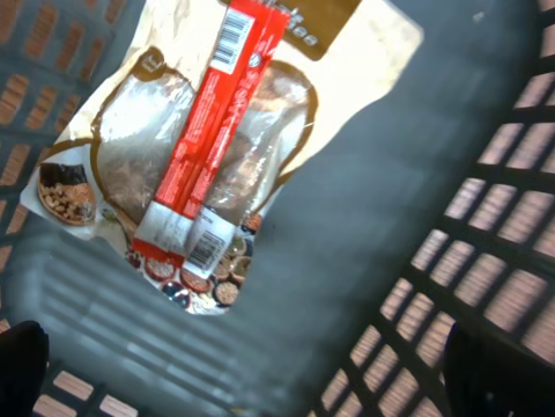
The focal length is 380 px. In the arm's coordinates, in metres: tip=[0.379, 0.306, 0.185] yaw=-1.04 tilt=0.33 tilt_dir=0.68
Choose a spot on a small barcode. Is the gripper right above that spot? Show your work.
Small barcode: at (208, 248)
Where the gripper would land: (249, 233)
Offset right in the picture ≈ -0.024 m
Offset up in the picture ≈ -0.007 m
Picture right, in the arm's axes = (cos(yaw), sin(yaw)) = (cos(-1.04), sin(-1.04)) = (0.506, -0.862)
Picture up, in the arm's axes = (-sin(yaw), cos(yaw)) = (0.862, 0.506)
Move = offset right × picture right + offset up × picture up = -0.024 × (0.506, -0.862) + (-0.007) × (0.862, 0.506) = (-0.018, 0.017) m
Goal = tip + move = (0.379, 0.306) + (-0.018, 0.017) = (0.361, 0.323) m
Distance to move = √((-0.018)² + 0.017²) = 0.025 m
Lined up (within 0.02 m)? 0.025 ≥ 0.02, so no
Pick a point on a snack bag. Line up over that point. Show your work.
Snack bag: at (347, 46)
Where the gripper would land: (249, 233)
Offset right in the picture ≈ 0.055 m
Offset up in the picture ≈ 0.111 m
Picture right, in the arm's axes = (cos(yaw), sin(yaw)) = (cos(-1.04), sin(-1.04)) = (0.506, -0.862)
Picture up, in the arm's axes = (-sin(yaw), cos(yaw)) = (0.862, 0.506)
Move = offset right × picture right + offset up × picture up = 0.055 × (0.506, -0.862) + 0.111 × (0.862, 0.506) = (0.124, 0.009) m
Goal = tip + move = (0.379, 0.306) + (0.124, 0.009) = (0.503, 0.315) m
Distance to move = √(0.124² + 0.009²) = 0.124 m
Lined up to begin with (within 0.02 m)? 0.124 ≥ 0.02, so no
